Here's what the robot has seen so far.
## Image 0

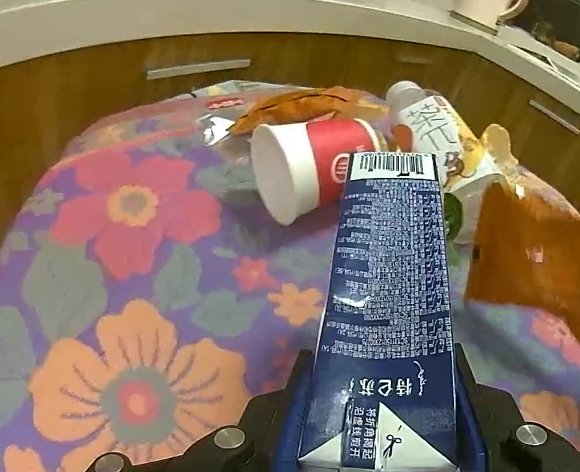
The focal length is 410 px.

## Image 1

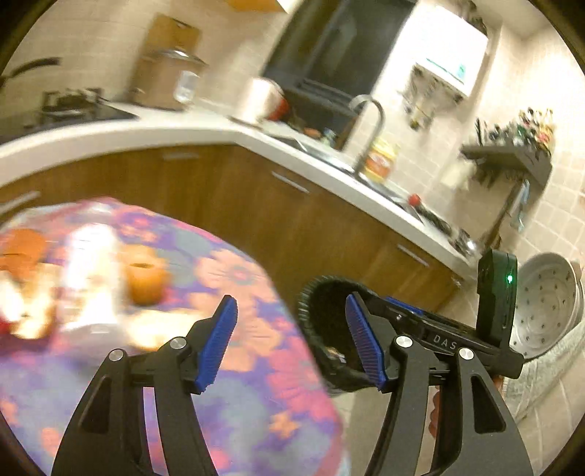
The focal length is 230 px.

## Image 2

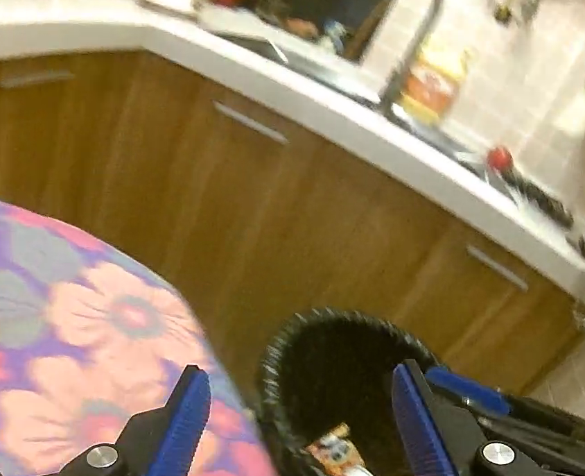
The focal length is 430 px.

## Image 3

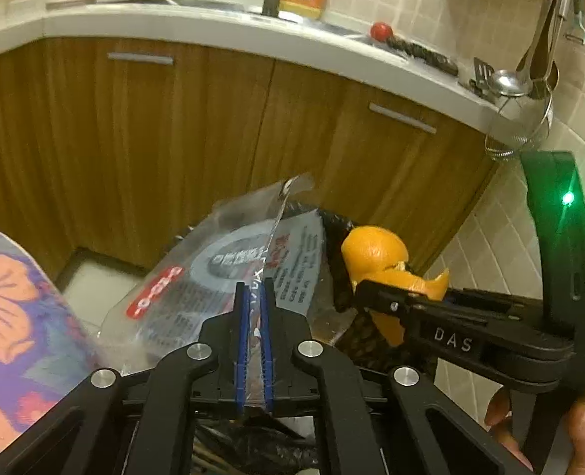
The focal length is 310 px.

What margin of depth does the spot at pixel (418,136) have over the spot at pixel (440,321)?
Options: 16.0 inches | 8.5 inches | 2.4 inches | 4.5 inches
16.0 inches
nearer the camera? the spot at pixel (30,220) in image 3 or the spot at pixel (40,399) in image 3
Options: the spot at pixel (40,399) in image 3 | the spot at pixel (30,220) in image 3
the spot at pixel (40,399) in image 3
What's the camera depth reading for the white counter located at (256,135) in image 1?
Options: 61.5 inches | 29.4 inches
29.4 inches
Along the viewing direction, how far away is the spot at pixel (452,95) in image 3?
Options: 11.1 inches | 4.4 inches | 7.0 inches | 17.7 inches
17.7 inches
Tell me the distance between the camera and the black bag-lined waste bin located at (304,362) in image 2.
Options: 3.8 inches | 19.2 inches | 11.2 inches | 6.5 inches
19.2 inches
